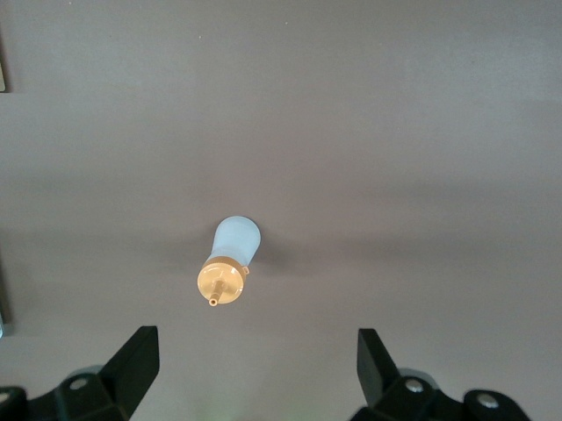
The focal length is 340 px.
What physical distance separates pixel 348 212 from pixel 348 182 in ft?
0.154

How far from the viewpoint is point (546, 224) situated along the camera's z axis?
52.8cm

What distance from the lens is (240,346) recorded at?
23.50 inches

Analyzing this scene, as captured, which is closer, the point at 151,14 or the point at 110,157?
the point at 151,14

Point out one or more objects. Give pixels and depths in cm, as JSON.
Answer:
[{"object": "bottle", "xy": [230, 263], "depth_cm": 39.1}]

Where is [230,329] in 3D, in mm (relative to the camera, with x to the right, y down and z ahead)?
(-91, 203, 587)

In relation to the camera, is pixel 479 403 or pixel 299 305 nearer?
pixel 479 403

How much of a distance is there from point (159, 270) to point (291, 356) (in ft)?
0.904

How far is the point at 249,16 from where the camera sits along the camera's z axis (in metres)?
0.451

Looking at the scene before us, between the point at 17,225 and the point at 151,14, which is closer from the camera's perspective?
the point at 151,14

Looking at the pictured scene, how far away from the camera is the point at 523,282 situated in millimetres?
557

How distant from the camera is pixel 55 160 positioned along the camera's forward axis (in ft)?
1.665

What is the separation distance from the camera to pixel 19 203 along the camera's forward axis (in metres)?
0.527

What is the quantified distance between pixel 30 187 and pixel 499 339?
2.673 feet

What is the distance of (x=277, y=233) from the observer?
1.759 feet

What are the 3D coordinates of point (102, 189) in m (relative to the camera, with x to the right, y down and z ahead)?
(-0.278, -0.034, 0.520)

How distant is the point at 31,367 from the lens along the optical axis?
2.013ft

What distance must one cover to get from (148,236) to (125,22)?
1.009ft
